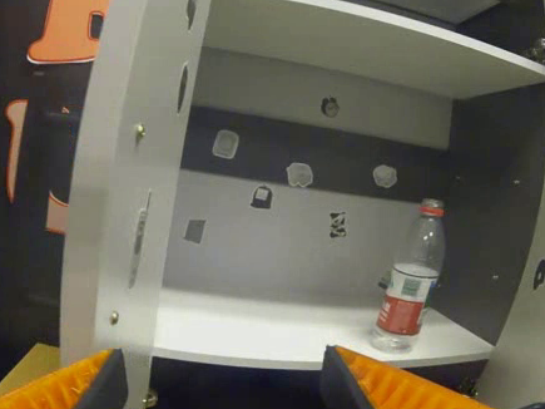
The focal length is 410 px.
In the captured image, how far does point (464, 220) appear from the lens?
640 mm

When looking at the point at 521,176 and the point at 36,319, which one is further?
the point at 36,319

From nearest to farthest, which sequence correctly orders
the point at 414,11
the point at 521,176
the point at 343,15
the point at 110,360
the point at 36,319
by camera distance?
the point at 110,360 < the point at 343,15 < the point at 521,176 < the point at 414,11 < the point at 36,319

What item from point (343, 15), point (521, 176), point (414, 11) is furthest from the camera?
point (414, 11)

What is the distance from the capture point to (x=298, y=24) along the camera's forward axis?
458 millimetres

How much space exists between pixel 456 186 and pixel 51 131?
2.606ft

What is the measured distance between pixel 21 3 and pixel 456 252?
1.049m

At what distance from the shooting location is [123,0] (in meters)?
0.120

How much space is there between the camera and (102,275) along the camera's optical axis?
13.7cm

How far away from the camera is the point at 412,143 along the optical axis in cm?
71.3

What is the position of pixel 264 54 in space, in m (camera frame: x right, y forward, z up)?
(-0.008, 0.622, 0.280)

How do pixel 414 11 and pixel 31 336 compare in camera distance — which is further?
pixel 31 336

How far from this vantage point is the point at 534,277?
0.440 metres

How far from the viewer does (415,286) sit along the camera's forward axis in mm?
453

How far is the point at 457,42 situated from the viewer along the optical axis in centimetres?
42.6

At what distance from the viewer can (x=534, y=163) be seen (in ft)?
1.568

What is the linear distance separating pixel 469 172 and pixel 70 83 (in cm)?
78.7

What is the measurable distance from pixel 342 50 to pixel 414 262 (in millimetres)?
350

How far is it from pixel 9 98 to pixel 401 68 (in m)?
0.765

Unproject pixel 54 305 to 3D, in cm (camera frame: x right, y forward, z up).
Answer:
(-47.5, 77.7, -27.0)

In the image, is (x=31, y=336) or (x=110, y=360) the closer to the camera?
(x=110, y=360)

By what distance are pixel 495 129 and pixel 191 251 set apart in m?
0.556

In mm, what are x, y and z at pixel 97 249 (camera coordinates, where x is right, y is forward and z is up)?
(-61, 131, -19)
